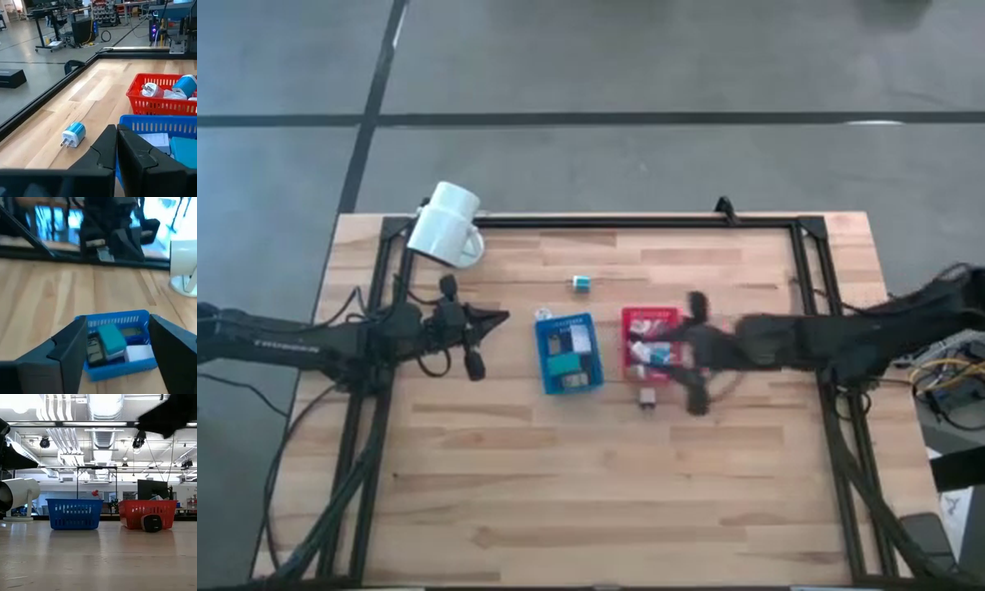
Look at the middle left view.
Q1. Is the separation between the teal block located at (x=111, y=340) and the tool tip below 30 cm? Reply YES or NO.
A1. YES.

